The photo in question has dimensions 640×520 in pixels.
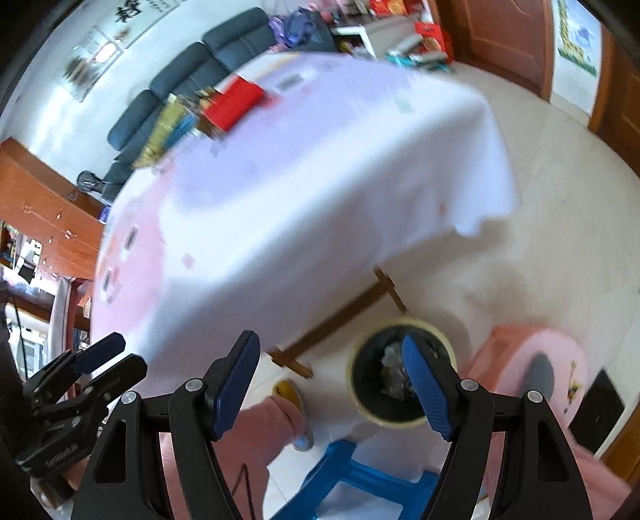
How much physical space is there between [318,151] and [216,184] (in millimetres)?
121

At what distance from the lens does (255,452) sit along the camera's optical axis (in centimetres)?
43.3

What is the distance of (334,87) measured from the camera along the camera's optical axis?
21.6cm

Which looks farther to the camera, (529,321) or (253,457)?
(529,321)

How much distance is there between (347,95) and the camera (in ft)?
0.651

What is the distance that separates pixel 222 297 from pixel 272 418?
0.545 m

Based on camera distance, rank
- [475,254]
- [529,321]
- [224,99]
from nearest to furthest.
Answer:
[224,99]
[529,321]
[475,254]

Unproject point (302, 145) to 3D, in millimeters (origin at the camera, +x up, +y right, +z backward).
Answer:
(113, -25, -191)

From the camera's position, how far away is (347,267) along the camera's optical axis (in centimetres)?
23.8

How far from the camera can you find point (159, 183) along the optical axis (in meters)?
0.326

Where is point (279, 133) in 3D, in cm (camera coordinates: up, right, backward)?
(14.4, -5.2, -21.4)

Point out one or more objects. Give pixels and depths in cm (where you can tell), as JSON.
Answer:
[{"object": "blue stool", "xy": [352, 476], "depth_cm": 49.0}, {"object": "pink stool", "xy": [536, 360]}]

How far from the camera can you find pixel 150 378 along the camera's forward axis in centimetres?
20.5

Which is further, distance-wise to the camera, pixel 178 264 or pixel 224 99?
pixel 224 99

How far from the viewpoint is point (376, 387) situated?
0.630 m

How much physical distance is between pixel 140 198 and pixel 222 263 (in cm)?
37.9

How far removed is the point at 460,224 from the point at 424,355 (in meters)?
0.240

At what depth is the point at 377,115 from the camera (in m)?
0.171
